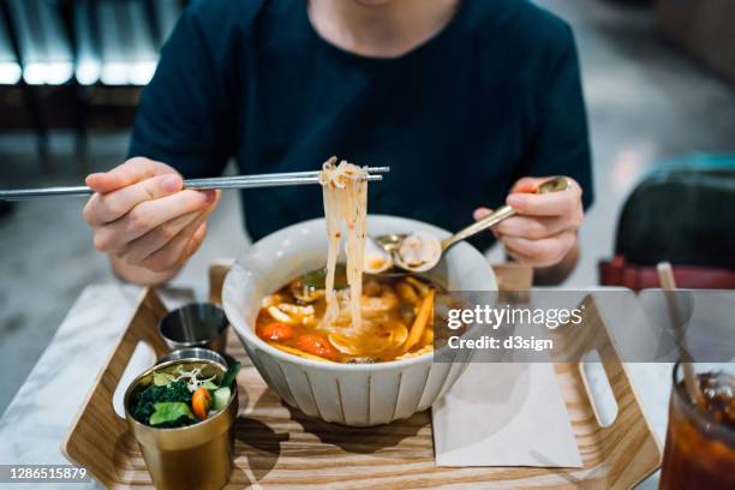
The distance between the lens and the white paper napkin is 700 mm.
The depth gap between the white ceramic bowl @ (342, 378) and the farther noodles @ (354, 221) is 99 mm.
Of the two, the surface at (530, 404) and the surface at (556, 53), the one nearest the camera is the surface at (530, 404).
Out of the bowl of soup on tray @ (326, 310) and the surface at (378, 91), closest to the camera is the bowl of soup on tray @ (326, 310).
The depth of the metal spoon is 749 mm.
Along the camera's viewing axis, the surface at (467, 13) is 857 mm out.
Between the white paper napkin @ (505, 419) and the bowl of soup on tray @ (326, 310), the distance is 158 mm.
